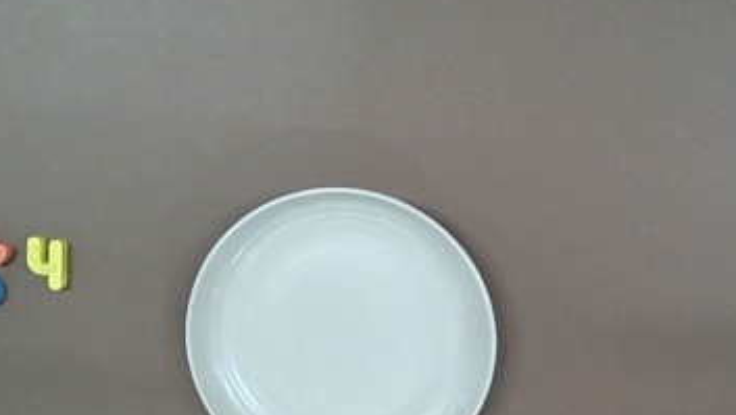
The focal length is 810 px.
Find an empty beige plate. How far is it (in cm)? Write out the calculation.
Location: (342, 340)
Opposite edges: (186, 338), (497, 338)
Span in pixels = 497 − 186 = 311 px
Physical span ≈ 19.9 cm
Depth = focal length × physical span ÷ span in pixels = 810 × 19.9 ÷ 311 = 51.8 cm
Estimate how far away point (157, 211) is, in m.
0.523
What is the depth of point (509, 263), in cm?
52.7
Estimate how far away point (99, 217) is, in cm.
52.5
